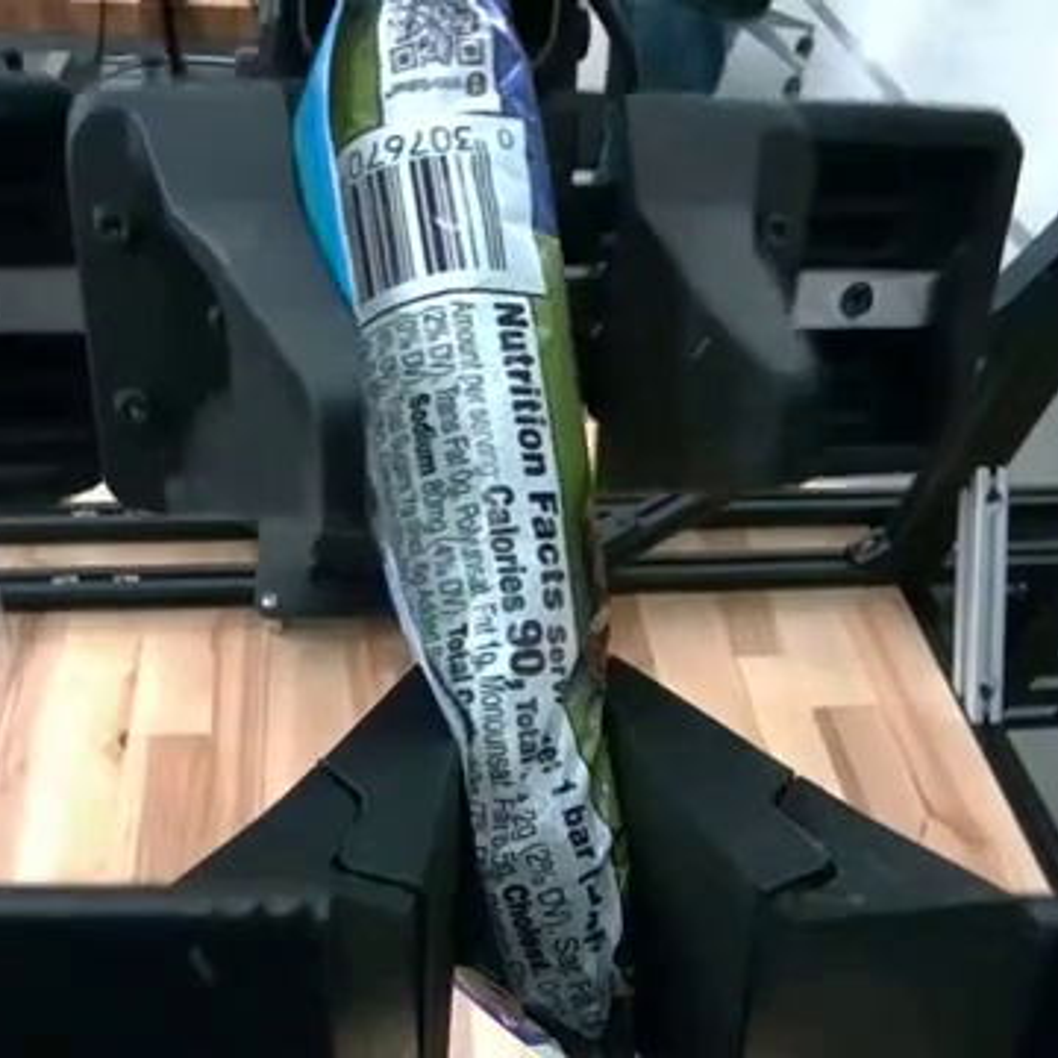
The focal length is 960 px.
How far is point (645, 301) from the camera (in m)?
0.118
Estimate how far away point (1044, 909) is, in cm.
3.5
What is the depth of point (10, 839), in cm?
50.0
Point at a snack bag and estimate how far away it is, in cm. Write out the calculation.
Location: (424, 177)
Edges: (376, 534), (588, 498)
Apparent size = sqrt((588 - 376)^2 + (534 - 498)^2) = 215 px
Physical size ≈ 1.9 cm
Depth = focal length * physical size / apparent size = 960 * 1.9 / 215 = 8.5 cm
